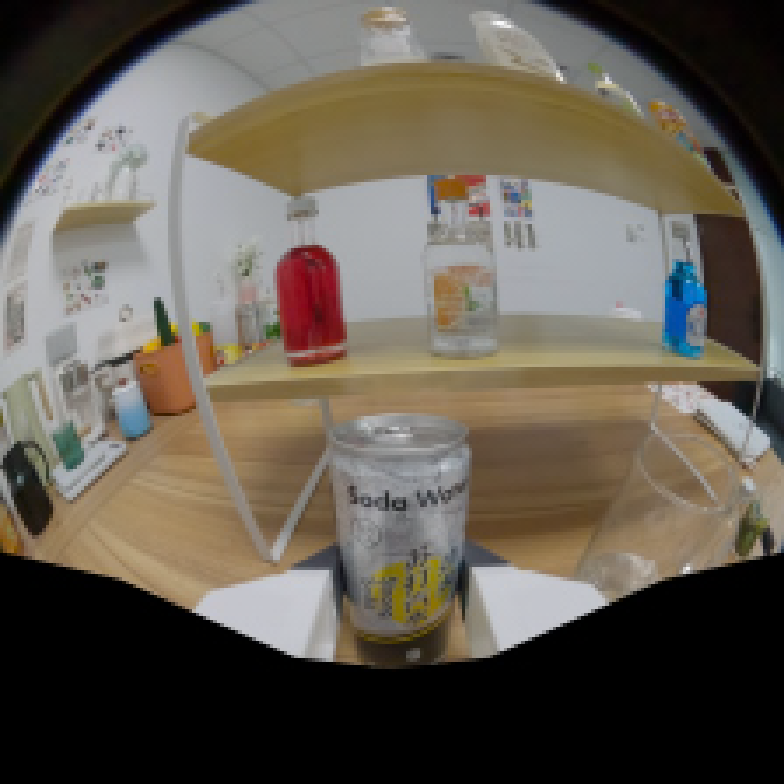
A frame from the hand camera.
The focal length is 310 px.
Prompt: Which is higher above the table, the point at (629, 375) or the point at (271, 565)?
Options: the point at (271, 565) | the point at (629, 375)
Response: the point at (629, 375)

